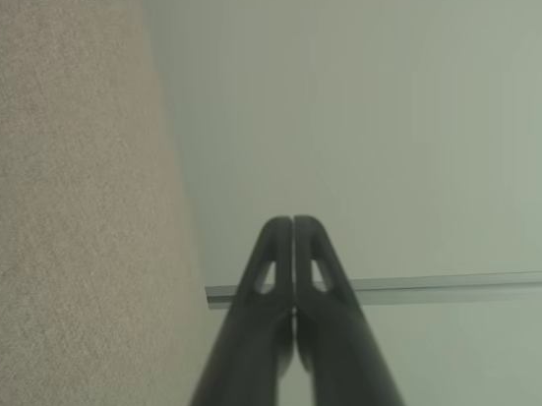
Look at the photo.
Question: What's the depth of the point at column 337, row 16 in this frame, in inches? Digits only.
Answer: 25.0

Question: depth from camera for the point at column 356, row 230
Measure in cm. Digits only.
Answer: 78.6

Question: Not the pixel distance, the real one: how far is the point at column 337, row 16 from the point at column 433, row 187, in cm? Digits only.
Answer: 29.4

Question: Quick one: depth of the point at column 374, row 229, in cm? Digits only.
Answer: 77.8

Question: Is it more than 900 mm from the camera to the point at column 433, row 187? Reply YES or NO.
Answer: NO

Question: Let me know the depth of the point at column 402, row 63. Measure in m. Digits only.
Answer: 0.650

